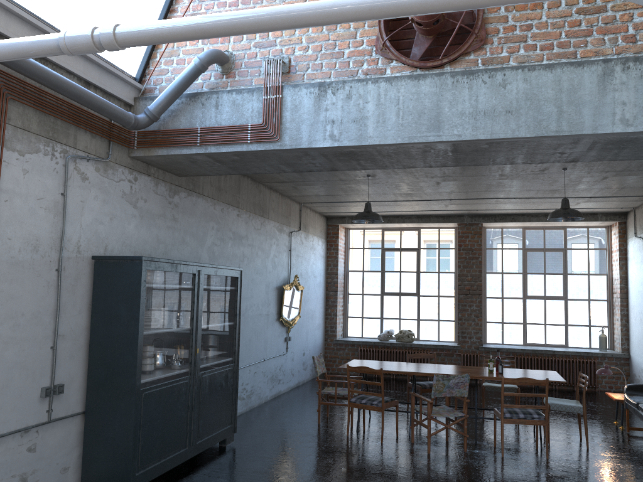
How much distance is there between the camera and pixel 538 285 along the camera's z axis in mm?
13373

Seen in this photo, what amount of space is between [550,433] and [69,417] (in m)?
6.55

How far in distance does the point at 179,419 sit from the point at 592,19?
5686 mm

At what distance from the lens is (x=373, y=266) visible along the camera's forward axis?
14.5m

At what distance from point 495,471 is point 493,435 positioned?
1.68 metres

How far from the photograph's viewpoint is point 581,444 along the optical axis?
7.61 meters

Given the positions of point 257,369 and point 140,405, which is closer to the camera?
point 140,405

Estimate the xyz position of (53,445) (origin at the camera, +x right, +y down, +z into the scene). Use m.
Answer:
(-2.42, 1.85, 5.04)

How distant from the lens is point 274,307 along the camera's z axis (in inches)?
411

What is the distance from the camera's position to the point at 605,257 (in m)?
13.0

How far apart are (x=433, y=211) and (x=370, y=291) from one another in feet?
9.49

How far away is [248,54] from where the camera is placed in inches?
234

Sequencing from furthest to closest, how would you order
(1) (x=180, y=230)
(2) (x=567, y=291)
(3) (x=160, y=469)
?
(2) (x=567, y=291)
(1) (x=180, y=230)
(3) (x=160, y=469)

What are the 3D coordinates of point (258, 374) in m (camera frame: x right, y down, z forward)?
(-1.10, 2.32, 9.70)

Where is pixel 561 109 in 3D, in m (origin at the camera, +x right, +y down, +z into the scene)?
(2.13, -1.17, 4.93)

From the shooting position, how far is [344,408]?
31.6 feet

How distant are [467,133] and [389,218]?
8.51 metres

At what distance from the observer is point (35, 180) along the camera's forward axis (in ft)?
15.9

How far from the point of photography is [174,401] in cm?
593

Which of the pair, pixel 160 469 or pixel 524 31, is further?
pixel 160 469

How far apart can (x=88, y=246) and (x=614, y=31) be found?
530 cm

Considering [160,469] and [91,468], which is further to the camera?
[160,469]

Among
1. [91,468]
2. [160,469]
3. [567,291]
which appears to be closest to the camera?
[91,468]
